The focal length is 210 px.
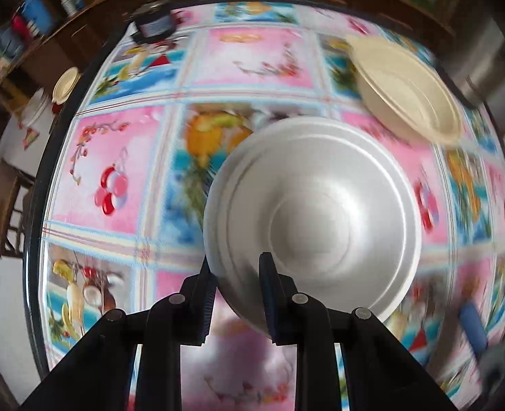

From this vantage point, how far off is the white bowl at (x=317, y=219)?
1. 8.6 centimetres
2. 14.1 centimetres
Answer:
2. 14.1 centimetres
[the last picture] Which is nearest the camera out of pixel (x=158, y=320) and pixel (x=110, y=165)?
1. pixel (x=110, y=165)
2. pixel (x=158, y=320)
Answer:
2. pixel (x=158, y=320)
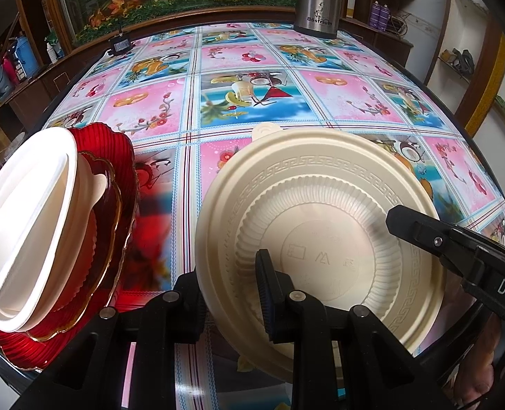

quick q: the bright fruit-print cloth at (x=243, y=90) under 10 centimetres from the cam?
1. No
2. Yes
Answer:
1. No
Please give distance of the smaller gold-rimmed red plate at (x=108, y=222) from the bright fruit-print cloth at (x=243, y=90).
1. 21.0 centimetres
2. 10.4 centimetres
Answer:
1. 21.0 centimetres
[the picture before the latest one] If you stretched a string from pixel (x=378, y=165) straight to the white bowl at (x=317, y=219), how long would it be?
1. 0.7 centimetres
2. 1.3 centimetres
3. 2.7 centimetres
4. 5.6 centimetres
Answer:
4. 5.6 centimetres
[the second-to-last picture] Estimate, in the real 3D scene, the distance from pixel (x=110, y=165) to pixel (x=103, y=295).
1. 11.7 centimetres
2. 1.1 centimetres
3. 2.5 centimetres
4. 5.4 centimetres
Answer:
1. 11.7 centimetres
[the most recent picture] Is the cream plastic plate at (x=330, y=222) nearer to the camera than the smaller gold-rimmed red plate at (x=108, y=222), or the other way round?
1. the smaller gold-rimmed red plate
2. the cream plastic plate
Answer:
1. the smaller gold-rimmed red plate
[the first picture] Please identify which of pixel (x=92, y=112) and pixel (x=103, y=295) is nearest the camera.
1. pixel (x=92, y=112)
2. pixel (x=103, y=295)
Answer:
2. pixel (x=103, y=295)
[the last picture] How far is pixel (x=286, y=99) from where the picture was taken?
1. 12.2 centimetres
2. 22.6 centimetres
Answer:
2. 22.6 centimetres
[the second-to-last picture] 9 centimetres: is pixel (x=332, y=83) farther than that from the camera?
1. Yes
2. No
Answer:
1. Yes
